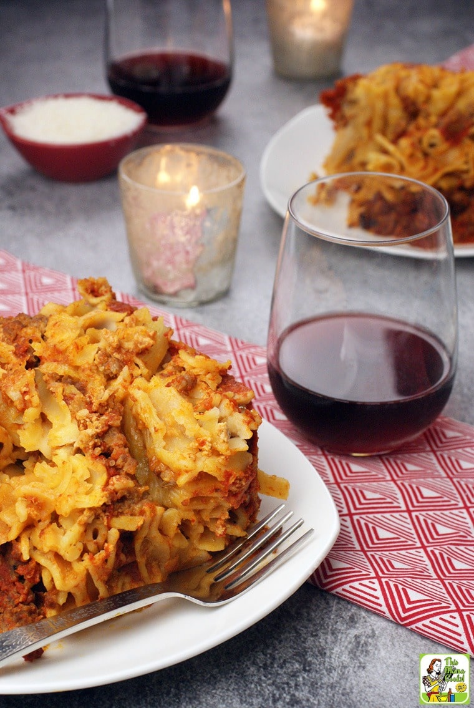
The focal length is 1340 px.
* **the fork tines camera range (inches):** 21.8
* **nearest pick (the stemless wine glass seen at (363, 310), the mercury glass votive holder seen at (182, 220)):** stemless wine glass
* **camera-nearest of the dark red wine seen at (360, 381) and the grated parmesan cheese:** dark red wine
* **sensor-to-surface at (56, 433) distance (inches):** 21.2
* **the surface at (371, 118) depth estimate (inches):** 34.1
